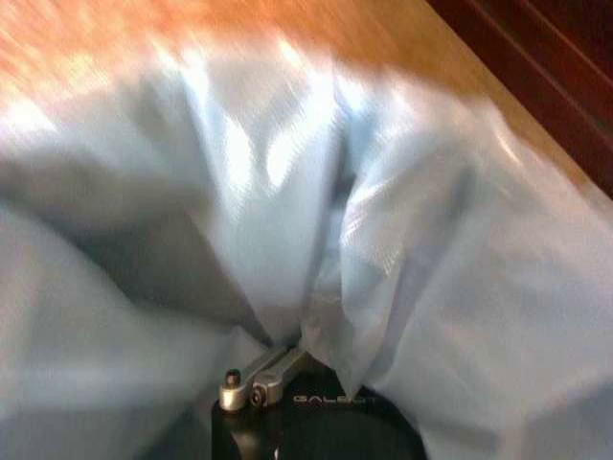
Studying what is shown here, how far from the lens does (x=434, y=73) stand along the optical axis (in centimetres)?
40.4

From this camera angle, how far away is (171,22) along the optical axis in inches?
16.36

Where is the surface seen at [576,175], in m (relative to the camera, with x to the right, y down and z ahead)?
(0.312, -0.051, 0.365)

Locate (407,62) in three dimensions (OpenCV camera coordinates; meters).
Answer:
(0.126, -0.168, 0.408)

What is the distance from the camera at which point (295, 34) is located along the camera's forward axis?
16.40 inches

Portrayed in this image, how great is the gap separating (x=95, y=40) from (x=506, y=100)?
1.757ft

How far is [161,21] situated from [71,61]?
119 millimetres

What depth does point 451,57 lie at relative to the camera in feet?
1.343

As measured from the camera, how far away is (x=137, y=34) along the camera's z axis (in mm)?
409

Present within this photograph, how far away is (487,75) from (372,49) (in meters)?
0.151

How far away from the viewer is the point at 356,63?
408 millimetres

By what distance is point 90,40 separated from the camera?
0.407 m

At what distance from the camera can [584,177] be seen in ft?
1.190
